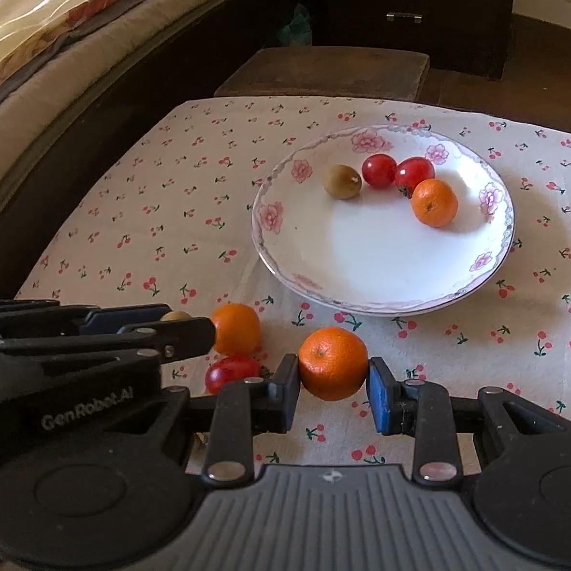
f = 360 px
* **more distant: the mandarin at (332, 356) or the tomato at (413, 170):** the tomato
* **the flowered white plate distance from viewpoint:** 0.254 m
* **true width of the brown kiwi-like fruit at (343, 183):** 0.030 m
